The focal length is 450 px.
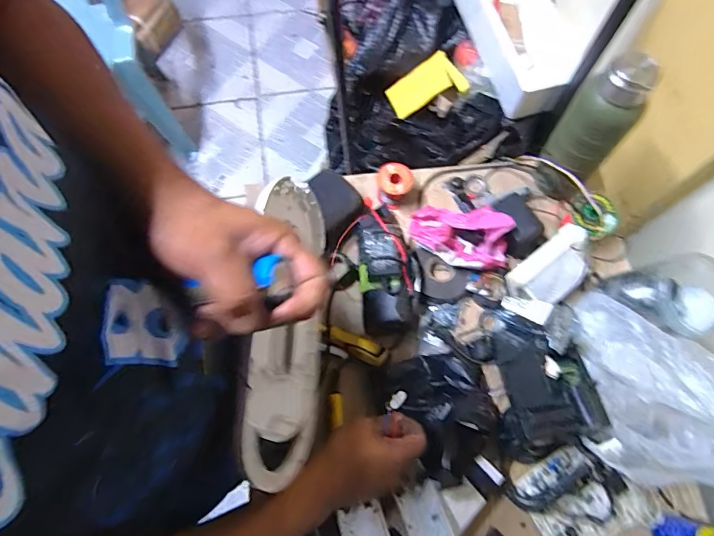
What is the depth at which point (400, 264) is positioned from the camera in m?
0.592

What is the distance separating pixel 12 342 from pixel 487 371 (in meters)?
0.548

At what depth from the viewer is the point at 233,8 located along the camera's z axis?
1.832m

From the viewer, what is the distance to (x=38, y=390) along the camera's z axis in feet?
0.751

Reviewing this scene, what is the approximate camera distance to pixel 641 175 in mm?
751

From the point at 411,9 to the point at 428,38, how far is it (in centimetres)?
8.6

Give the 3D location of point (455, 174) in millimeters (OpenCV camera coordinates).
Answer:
(168, -156, 732)

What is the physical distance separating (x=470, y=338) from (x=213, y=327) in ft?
1.390

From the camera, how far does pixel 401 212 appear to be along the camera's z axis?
2.344ft

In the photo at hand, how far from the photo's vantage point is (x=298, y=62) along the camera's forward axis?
1.738m

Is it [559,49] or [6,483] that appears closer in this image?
[6,483]

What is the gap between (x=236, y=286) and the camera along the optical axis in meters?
0.279

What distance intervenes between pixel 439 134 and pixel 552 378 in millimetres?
737

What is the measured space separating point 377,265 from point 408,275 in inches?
2.21

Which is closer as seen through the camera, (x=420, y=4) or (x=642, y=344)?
(x=642, y=344)

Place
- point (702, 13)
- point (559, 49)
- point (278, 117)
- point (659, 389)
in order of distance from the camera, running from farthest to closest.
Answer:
1. point (278, 117)
2. point (559, 49)
3. point (702, 13)
4. point (659, 389)

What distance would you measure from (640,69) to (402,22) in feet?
2.576

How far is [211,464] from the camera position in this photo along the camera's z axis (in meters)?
0.406

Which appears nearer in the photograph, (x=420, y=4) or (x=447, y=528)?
(x=447, y=528)

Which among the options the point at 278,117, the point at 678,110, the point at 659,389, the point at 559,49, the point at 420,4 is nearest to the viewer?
the point at 659,389

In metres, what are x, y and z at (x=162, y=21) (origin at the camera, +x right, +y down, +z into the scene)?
(-0.687, -0.888, 1.674)

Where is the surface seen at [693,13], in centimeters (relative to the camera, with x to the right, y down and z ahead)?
(47.9, -36.1, 58.7)

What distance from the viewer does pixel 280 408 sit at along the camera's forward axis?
1.444ft
